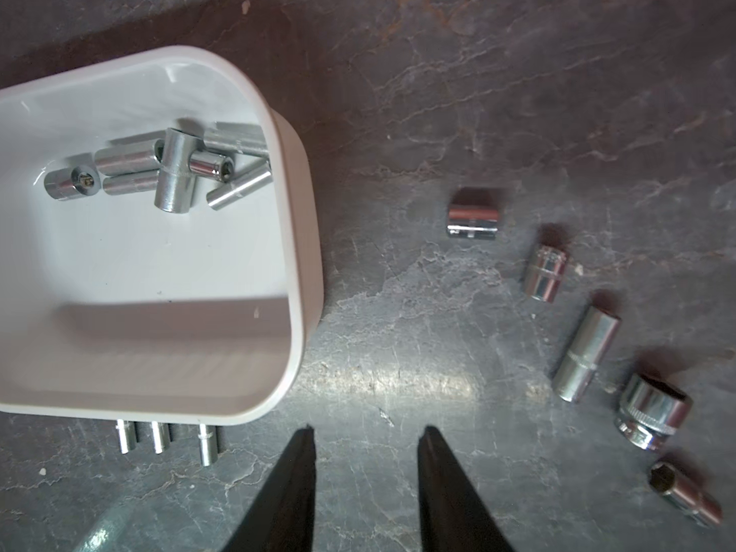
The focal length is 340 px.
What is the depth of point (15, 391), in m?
0.208
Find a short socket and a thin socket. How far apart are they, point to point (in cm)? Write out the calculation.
Short socket: pixel (656, 405), depth: about 16.3 cm
Thin socket: pixel (598, 327), depth: about 17.2 cm
Gap in the image plane: about 4.0 cm
Depth gap = 17.2 - 16.3 = 0.9 cm
Distance = sqrt(gap in the image plane^2 + depth gap^2) = sqrt(4.0^2 + 0.9^2) = 4.1 cm
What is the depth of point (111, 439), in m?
0.279
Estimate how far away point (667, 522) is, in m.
0.191
